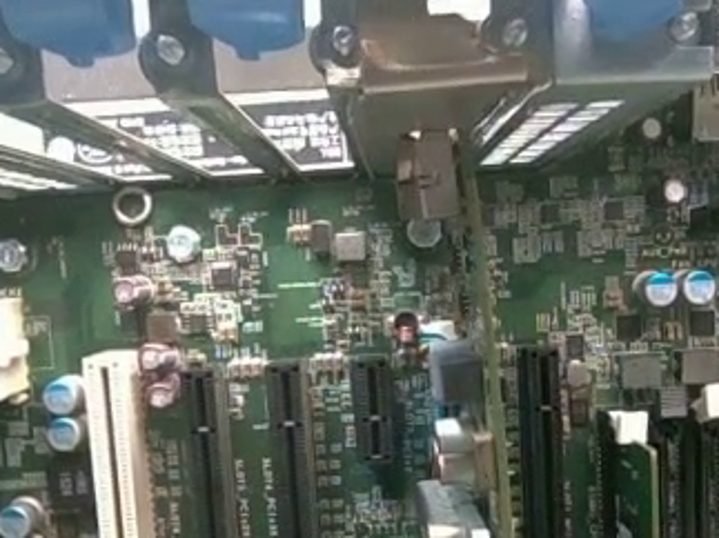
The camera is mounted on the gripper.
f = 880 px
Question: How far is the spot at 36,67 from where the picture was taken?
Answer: About 109 millimeters.

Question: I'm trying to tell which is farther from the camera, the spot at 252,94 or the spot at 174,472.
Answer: The spot at 174,472.

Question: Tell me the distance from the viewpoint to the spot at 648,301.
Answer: About 208 millimeters.

